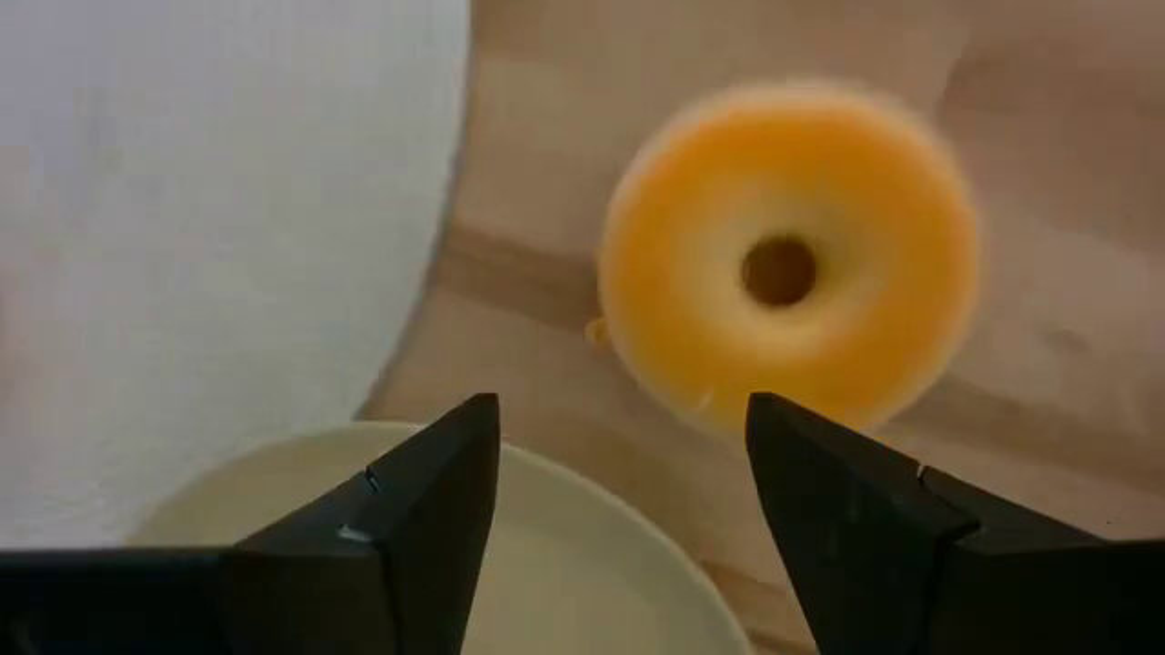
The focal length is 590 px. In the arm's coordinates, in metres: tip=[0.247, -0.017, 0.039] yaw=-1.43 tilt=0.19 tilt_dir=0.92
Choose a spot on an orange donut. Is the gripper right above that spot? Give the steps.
Orange donut: pixel (787, 264)
Going straight down, the gripper lands at: (644, 368)
Offset right in the picture ≈ 0.033 m
Offset up in the picture ≈ 0.026 m
Picture right, in the arm's axes = (cos(yaw), sin(yaw)) = (cos(-1.43), sin(-1.43)) = (0.140, -0.990)
Picture up, in the arm's axes = (-sin(yaw), cos(yaw)) = (0.990, 0.140)
Move = offset right × picture right + offset up × picture up = 0.033 × (0.140, -0.990) + 0.026 × (0.990, 0.140) = (0.030, -0.029) m
Target = tip + move = (0.247, -0.017) + (0.030, -0.029) = (0.277, -0.046) m
Distance to move = √(0.030² + (-0.029)²) = 0.042 m
Lined up (within 0.02 m)? 0.042 ≥ 0.02, so no
